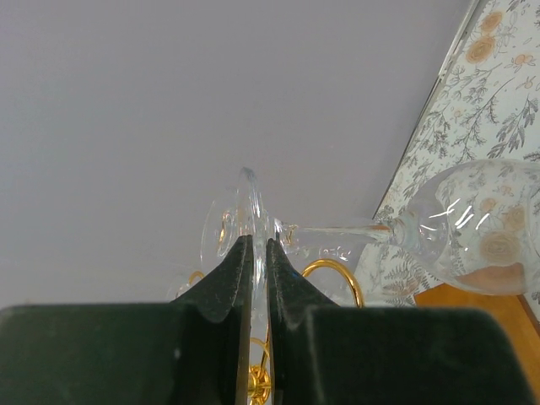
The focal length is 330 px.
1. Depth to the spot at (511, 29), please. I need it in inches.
It's about 17.6 inches away.
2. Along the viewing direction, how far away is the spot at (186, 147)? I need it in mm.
437 millimetres, roughly.
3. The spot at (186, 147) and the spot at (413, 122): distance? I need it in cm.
Approximately 37.9 centimetres.
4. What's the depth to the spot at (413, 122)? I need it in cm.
The depth is 55.6 centimetres.
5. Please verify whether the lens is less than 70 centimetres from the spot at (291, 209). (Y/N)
Y.
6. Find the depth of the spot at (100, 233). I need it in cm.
The spot at (100, 233) sits about 43.9 centimetres away.
